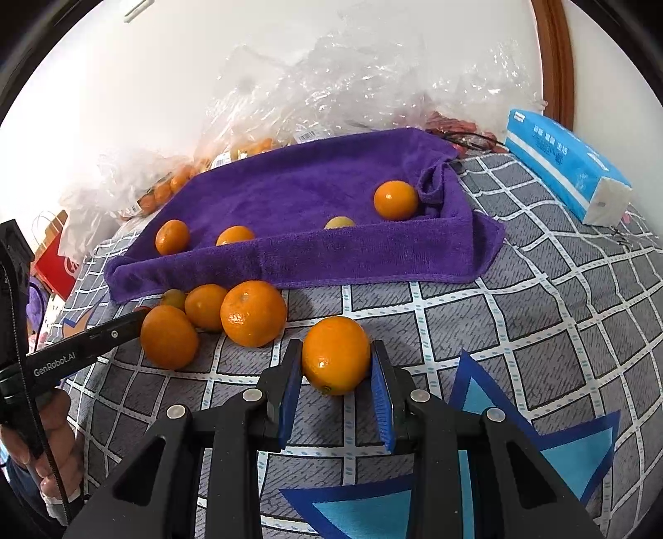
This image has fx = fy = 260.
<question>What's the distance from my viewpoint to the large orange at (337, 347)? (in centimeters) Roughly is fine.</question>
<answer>The large orange at (337, 347) sits about 10 cm away.</answer>
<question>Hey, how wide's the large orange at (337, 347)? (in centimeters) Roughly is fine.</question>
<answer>The large orange at (337, 347): about 3 cm.</answer>
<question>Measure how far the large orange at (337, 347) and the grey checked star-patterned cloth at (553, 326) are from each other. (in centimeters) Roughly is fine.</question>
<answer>12 cm or so.</answer>
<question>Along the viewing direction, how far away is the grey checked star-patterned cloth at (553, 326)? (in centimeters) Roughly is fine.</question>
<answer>The camera is 10 cm from the grey checked star-patterned cloth at (553, 326).</answer>
